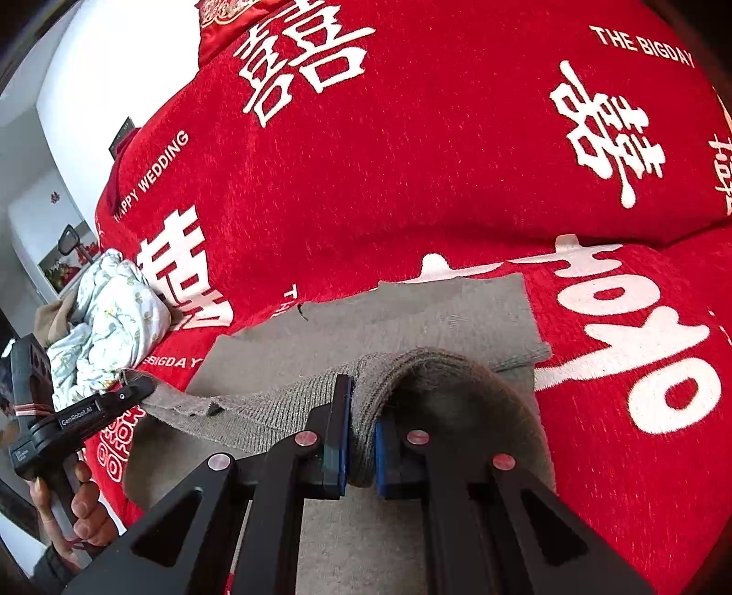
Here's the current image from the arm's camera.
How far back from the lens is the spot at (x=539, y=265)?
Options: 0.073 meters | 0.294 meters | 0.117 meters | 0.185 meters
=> 0.294 meters
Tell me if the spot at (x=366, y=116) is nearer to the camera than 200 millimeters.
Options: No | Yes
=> No
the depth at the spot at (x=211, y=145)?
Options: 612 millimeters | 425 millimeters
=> 425 millimeters
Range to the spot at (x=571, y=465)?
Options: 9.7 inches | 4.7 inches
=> 4.7 inches
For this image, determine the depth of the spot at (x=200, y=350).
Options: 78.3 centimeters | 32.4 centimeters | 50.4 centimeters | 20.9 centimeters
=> 50.4 centimeters
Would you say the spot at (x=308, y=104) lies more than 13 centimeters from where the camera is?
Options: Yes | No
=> Yes
